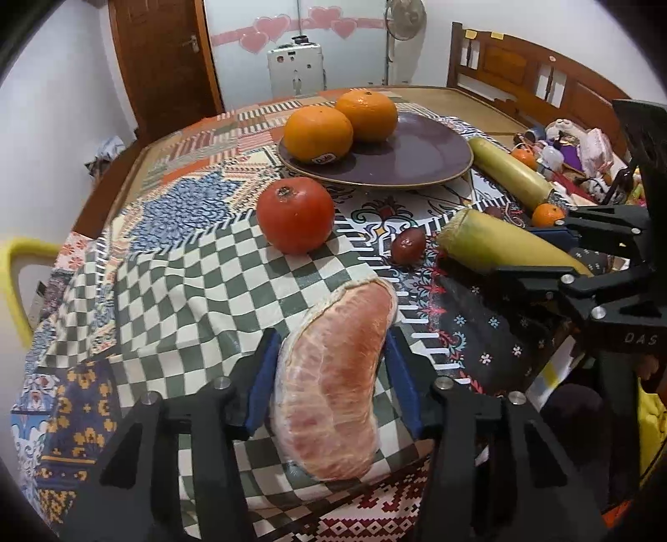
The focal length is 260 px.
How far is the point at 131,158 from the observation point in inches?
29.80

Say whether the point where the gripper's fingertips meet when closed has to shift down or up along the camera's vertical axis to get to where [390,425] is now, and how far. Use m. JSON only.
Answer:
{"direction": "down", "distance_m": 0.036}

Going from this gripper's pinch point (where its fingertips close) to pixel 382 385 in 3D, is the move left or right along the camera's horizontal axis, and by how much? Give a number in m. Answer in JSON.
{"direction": "right", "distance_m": 0.023}

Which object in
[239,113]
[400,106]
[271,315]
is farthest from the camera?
[239,113]

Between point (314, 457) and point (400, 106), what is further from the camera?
point (400, 106)

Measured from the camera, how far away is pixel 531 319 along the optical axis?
0.395 feet

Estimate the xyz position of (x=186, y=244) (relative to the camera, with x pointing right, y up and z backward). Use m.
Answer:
(-0.123, 0.020, -0.187)

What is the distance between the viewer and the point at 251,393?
74 mm

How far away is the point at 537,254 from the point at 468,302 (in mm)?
51

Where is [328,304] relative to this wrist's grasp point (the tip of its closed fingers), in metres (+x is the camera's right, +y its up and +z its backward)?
(-0.002, 0.018, 0.014)

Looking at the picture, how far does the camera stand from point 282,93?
1.42 meters

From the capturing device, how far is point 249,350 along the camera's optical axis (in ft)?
0.40

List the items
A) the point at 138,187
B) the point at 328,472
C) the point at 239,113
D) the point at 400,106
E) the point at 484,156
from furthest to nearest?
the point at 239,113
the point at 400,106
the point at 138,187
the point at 484,156
the point at 328,472

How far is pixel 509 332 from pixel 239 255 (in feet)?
0.59

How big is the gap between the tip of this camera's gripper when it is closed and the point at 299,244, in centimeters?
5.6

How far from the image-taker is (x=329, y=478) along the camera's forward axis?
2.97 inches

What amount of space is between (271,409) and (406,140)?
277 mm

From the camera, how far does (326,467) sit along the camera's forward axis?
0.252 feet

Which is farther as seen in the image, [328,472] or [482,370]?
[482,370]

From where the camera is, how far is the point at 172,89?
63.90 inches

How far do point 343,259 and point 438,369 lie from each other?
0.09 m

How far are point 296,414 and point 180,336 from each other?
8.9 centimetres

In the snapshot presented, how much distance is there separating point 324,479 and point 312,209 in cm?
13.4

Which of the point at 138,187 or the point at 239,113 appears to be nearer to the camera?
the point at 138,187

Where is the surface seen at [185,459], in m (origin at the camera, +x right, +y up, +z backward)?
(-0.077, -0.099, -0.088)

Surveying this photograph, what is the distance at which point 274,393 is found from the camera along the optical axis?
0.303ft

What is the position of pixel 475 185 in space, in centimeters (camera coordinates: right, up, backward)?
(13.7, 8.1, -21.4)
